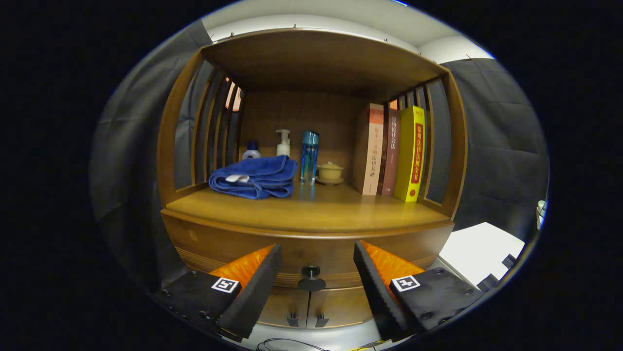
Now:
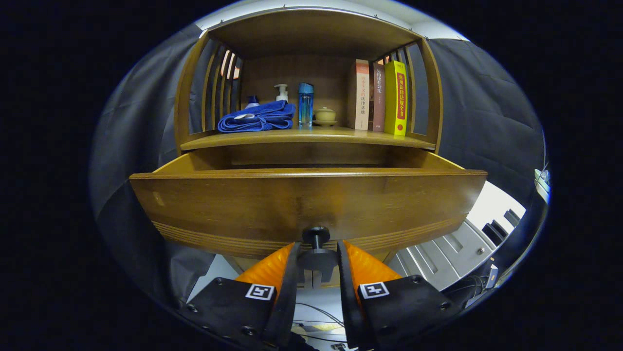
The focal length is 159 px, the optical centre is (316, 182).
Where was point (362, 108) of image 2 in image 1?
[373, 169]
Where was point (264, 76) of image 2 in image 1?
[264, 115]
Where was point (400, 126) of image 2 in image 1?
[412, 192]
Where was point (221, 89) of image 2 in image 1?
[216, 128]
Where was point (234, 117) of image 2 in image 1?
[227, 176]
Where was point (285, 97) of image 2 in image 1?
[287, 148]
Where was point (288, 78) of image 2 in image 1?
[292, 122]
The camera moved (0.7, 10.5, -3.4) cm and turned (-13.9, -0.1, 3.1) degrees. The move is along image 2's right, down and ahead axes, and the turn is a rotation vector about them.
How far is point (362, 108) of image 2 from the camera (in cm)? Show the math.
In image 1: (373, 169)
Lens distortion: too large to triangulate
Depth by eye ~ 40.4 cm
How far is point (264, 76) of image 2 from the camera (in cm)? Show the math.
In image 1: (264, 115)
Lens distortion: too large to triangulate
Depth by eye ~ 45.9 cm
